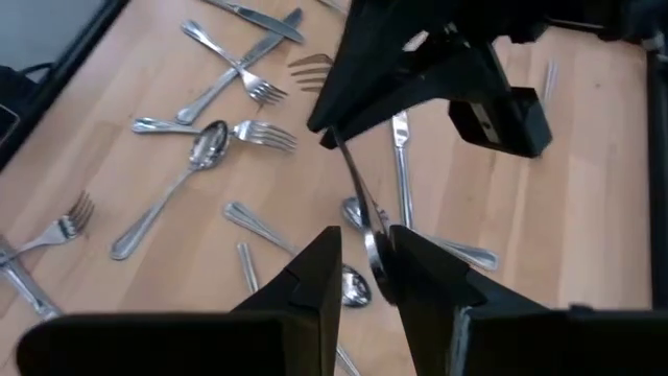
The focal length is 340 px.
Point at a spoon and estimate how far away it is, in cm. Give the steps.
Location: (212, 140)
Edges: (121, 259), (227, 124)
Span in the image = √((227 - 121)² + (259 - 124)²) = 172 px
Real span ≈ 17.5 cm
Distance = focal length × real span / span in the image = 340 × 17.5 / 172 = 34.6 cm
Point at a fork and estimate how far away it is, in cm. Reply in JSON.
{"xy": [263, 92], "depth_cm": 41.8}
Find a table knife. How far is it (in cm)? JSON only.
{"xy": [191, 111], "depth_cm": 40.2}
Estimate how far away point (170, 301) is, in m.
0.332
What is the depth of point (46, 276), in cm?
33.2
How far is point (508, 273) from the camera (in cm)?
36.5
